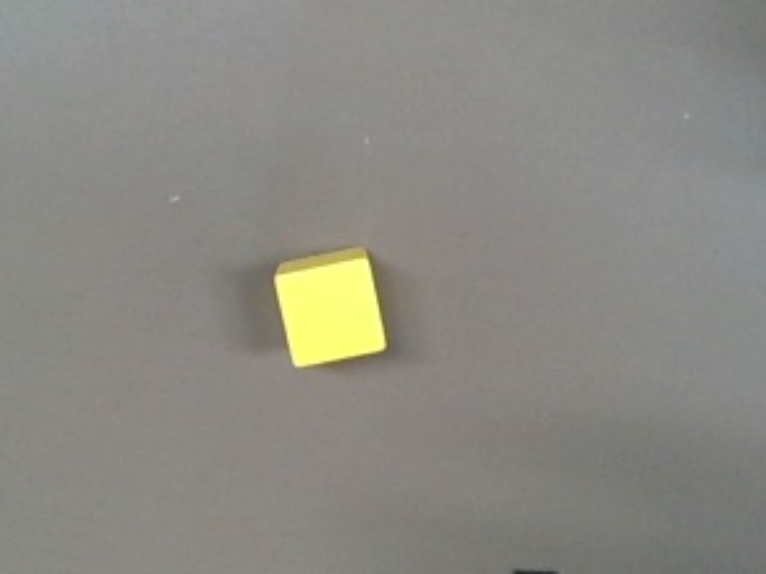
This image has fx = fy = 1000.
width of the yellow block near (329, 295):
49 mm
